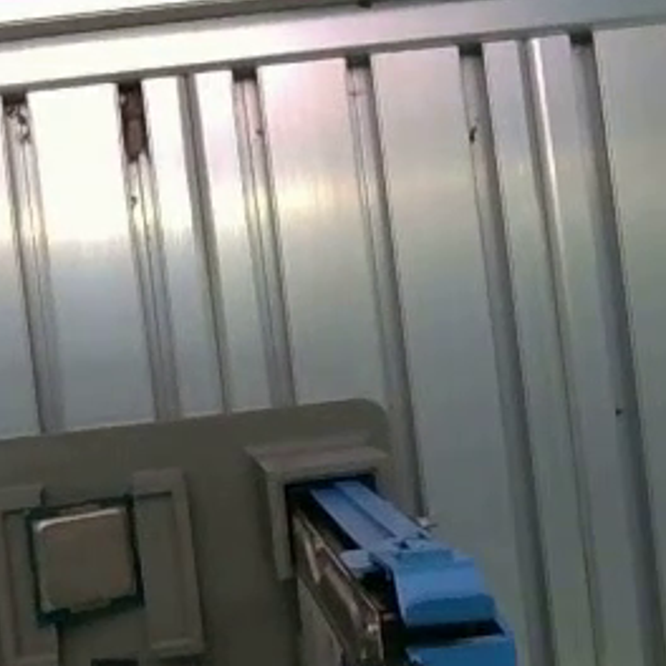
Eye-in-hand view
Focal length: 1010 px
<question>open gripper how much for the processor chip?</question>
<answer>1.3 inches</answer>
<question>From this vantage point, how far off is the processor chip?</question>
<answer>12.8 inches</answer>
